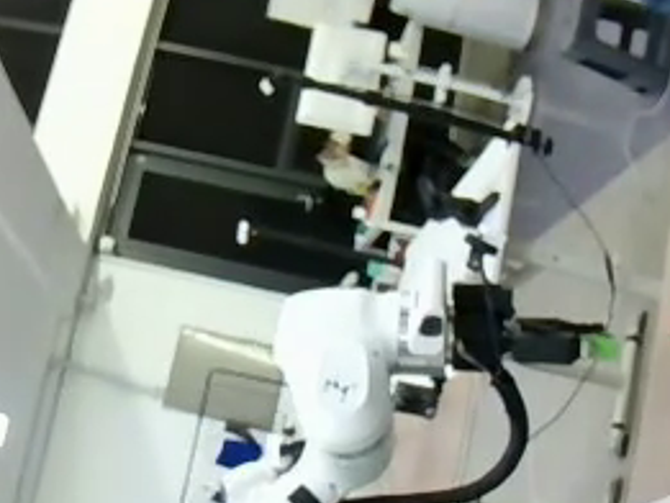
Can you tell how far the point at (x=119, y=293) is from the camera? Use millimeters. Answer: 5706 mm
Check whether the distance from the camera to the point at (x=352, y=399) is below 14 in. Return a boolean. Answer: false
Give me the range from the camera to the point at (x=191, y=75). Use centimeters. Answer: 630.4 cm
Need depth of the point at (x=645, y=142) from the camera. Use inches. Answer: 144.0 in
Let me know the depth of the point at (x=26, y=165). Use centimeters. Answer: 420.3 cm
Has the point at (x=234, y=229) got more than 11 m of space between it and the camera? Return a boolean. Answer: false
